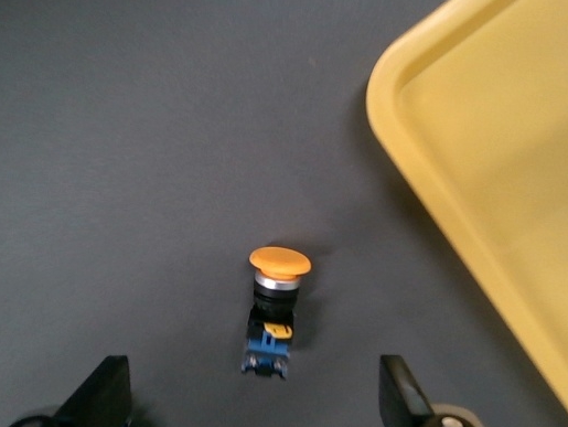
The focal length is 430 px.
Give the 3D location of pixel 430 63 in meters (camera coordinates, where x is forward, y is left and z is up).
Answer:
(0.258, -0.088, 0.090)

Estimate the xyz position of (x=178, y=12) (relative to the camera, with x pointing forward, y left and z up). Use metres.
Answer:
(0.261, 0.065, 0.123)

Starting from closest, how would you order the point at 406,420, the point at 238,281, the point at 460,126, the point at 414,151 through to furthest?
the point at 406,420
the point at 414,151
the point at 460,126
the point at 238,281

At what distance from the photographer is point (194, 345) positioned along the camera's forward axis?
305 millimetres

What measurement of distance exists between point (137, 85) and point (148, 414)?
0.781ft

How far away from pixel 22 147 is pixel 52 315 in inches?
4.71

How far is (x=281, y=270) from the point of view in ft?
0.851

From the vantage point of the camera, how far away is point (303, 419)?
315 millimetres

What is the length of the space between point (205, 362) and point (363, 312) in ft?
0.391

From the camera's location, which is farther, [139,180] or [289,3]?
[139,180]

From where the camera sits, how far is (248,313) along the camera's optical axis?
299 mm

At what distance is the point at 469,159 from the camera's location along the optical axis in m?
0.273

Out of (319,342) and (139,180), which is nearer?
(139,180)

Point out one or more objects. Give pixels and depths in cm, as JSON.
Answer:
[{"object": "button", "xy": [274, 308], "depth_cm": 26.6}, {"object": "yellow tray", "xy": [514, 152], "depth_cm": 27.3}]

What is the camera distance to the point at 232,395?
0.312m

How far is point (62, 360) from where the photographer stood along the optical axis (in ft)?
1.012

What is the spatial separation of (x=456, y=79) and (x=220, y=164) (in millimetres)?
156

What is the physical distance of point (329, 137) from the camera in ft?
0.900
